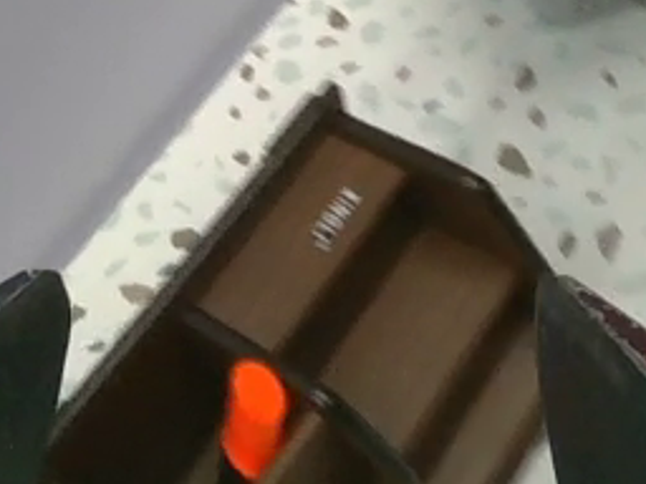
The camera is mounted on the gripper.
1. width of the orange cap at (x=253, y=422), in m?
0.022 meters
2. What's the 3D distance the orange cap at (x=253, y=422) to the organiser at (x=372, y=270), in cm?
8.9 centimeters
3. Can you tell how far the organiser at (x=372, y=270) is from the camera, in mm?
400 millimeters
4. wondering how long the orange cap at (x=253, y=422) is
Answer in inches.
1.5 inches
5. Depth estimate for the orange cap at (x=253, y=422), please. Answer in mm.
333 millimeters
